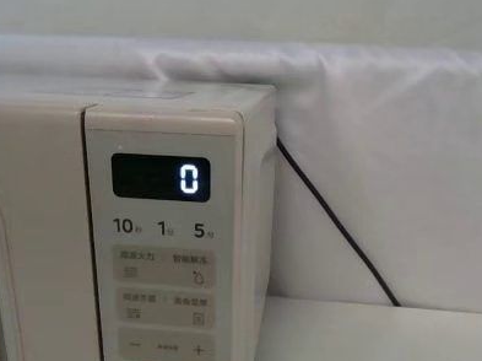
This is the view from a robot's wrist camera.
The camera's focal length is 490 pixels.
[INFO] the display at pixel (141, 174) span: 5 centimetres.
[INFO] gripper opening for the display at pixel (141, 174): 2 centimetres.
